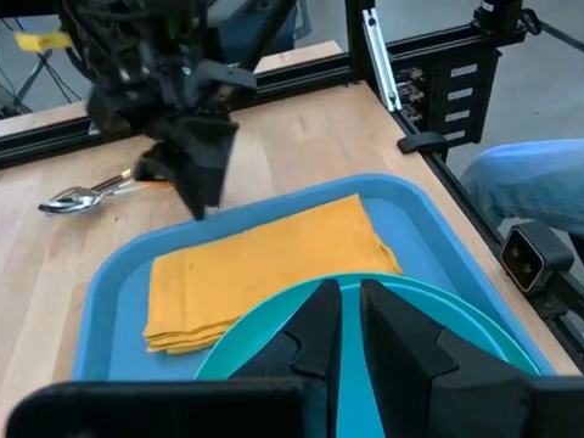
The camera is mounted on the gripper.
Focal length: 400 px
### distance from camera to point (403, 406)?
0.071 meters

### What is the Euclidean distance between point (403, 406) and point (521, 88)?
2.307 meters

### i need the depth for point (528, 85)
1.943 meters

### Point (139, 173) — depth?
0.437 meters

